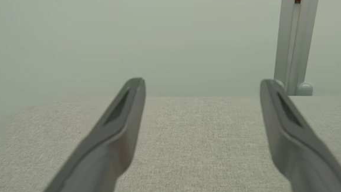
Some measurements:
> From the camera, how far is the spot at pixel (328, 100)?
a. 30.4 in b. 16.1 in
b
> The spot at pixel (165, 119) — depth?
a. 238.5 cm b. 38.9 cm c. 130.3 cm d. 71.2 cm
b
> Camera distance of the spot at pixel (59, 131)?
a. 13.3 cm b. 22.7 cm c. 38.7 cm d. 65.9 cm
c
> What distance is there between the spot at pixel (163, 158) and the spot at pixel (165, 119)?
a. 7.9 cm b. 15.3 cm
a
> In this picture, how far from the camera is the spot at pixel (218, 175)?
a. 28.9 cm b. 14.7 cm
a
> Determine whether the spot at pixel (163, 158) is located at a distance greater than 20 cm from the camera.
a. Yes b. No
a
